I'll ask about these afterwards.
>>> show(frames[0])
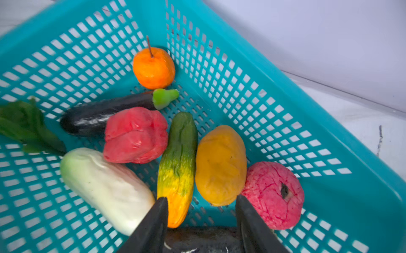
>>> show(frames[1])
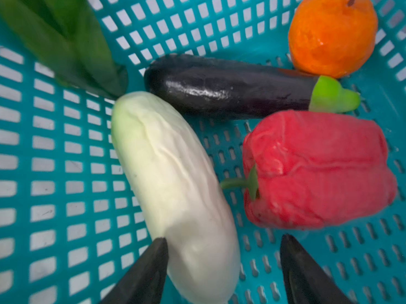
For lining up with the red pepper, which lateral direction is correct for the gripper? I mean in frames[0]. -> Left.
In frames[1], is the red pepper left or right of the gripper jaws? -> Right.
